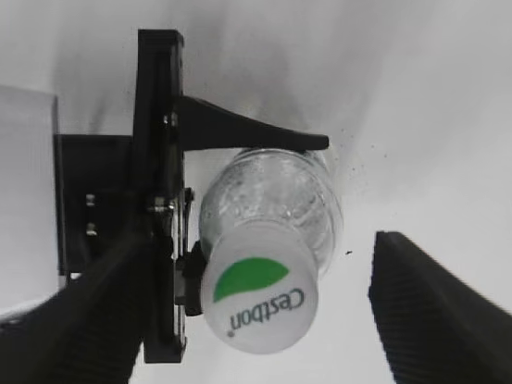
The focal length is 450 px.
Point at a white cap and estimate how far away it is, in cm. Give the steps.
Pixel: (258, 295)
Opposite edges: (259, 221), (259, 353)
Size in the image = 353 - 221 = 132 px
Real size ≈ 3.5 cm
Distance from the camera = focal length * real size / size in the image = 450 * 3.5 / 132 = 11.9 cm
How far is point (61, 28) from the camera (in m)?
0.290
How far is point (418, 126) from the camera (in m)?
0.270
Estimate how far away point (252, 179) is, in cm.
17.6
